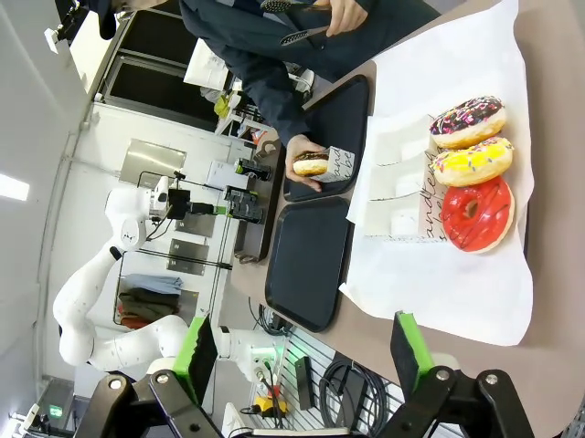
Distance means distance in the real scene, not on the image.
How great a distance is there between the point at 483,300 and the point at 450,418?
27.2 cm

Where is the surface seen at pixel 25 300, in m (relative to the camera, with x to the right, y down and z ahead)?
(-3.063, 0.860, 2.820)

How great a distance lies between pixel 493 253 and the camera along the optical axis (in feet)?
1.018

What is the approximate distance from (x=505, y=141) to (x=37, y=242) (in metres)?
4.255

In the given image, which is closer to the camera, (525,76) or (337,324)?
(525,76)

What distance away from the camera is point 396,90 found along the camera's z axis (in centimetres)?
49.6

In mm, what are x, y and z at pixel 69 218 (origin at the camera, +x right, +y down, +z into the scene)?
(-2770, -87, 3459)

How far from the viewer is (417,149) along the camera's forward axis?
42.7 cm

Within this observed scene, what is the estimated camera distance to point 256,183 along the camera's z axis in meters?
1.161

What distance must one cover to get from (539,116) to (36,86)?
372.5 cm

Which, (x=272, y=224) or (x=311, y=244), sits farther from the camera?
(x=272, y=224)

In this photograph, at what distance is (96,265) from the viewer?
0.845 m

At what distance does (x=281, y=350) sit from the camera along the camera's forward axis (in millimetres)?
1010

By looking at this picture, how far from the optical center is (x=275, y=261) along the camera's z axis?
86.1 cm

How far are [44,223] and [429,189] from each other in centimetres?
418.8

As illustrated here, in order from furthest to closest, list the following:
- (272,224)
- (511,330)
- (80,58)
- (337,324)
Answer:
1. (80,58)
2. (272,224)
3. (337,324)
4. (511,330)

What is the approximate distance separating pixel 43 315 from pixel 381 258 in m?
4.452

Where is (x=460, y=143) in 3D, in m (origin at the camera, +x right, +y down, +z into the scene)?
(0.179, -0.088, 0.316)

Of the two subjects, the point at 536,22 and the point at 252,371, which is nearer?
the point at 536,22

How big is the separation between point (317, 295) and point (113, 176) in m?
3.873

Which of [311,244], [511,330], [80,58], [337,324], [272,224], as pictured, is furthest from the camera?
[80,58]

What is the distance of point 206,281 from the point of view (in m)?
3.901

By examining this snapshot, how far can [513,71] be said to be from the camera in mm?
295
